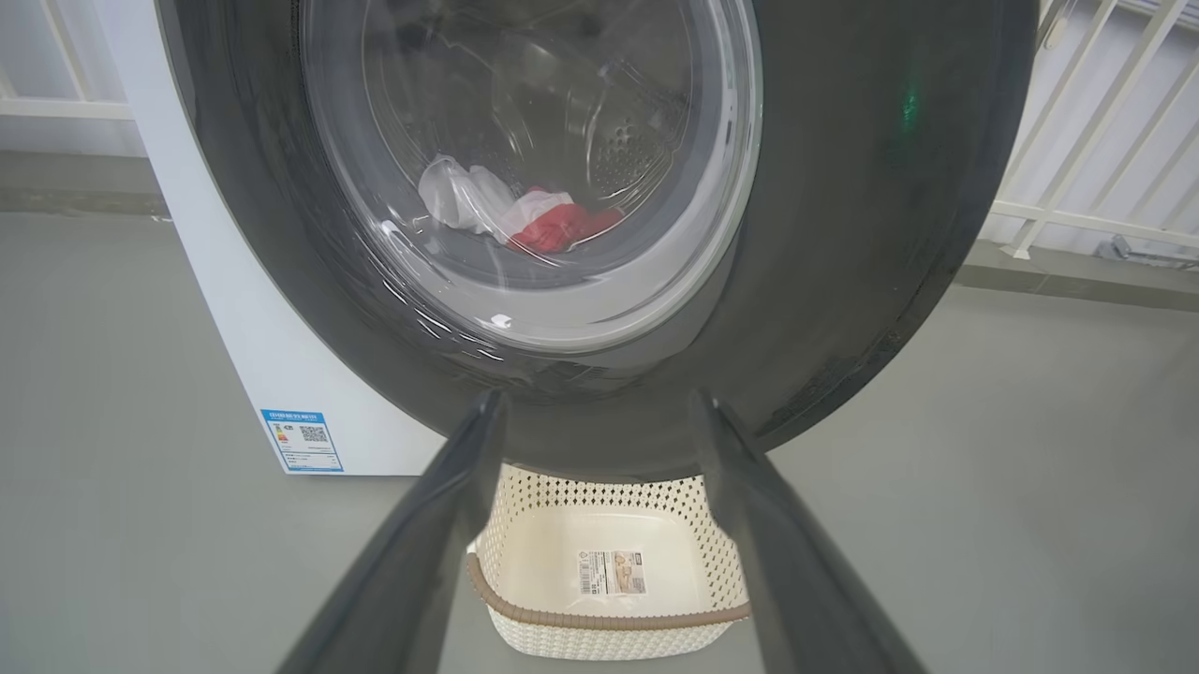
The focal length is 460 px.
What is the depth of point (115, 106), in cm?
99.9
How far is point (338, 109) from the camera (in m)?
0.350
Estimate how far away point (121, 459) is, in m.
0.594
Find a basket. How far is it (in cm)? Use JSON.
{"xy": [601, 560], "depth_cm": 56.5}
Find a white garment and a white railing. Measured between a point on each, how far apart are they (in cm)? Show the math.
White garment: at (468, 199), depth ≈ 46.8 cm
White railing: at (101, 109), depth ≈ 100.3 cm
Gap in the image plane ≈ 114.6 cm
Depth gap = 100.3 − 46.8 = 53.5 cm
Straight-line distance = √(gap in the image plane² + depth gap²) = √(114.6² + 53.5²) = 126.5 cm
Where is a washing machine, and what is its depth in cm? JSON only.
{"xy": [588, 204], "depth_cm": 48.9}
